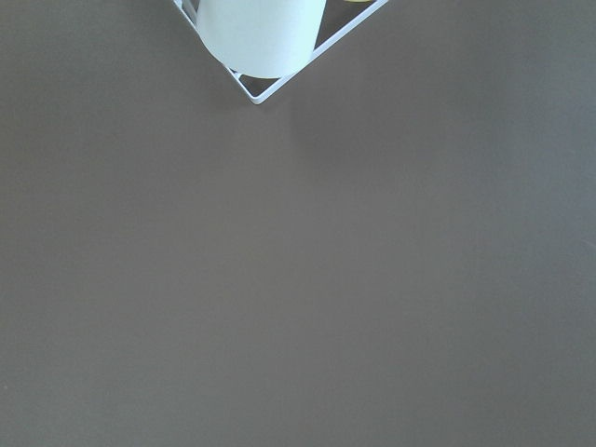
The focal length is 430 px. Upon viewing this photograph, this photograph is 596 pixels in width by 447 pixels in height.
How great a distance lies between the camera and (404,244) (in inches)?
13.87

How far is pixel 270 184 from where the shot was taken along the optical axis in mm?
355

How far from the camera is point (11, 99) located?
1.180ft

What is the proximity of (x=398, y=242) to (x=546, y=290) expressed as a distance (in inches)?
4.94

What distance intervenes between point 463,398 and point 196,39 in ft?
1.197

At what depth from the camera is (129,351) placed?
35.4cm

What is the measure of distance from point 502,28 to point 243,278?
0.295 metres

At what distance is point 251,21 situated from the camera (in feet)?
0.798

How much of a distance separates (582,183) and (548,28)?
13.1 centimetres

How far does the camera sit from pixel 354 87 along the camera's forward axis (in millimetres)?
355

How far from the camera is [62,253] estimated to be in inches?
14.03

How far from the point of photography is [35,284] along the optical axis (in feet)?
1.169

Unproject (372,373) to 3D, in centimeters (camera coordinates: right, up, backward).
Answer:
(5.9, -12.0, -35.1)

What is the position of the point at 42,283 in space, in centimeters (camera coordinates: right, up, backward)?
(-21.1, -4.7, -35.6)

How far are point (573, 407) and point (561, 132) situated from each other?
223 millimetres

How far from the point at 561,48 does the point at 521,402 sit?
290 millimetres

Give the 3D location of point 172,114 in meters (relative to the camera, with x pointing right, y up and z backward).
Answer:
(-0.104, 0.092, -0.357)

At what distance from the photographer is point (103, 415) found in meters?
0.353
